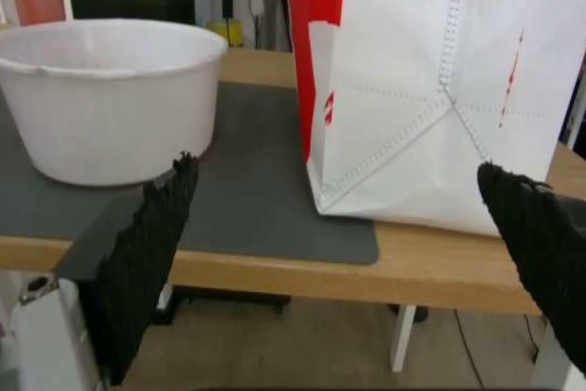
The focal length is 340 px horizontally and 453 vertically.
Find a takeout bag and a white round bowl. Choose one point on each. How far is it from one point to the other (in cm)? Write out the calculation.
Takeout bag: pixel (454, 59), depth ≈ 27.0 cm
White round bowl: pixel (105, 95), depth ≈ 28.3 cm
Gap across the image ≈ 29.2 cm
Depth gap = 28.3 - 27.0 = 1.3 cm
Total distance = sqrt(gap across the image^2 + depth gap^2) = sqrt(29.2^2 + 1.3^2) = 29.2 cm
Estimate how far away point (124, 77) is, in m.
0.278
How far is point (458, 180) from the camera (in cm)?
30.3
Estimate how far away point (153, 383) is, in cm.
103.7
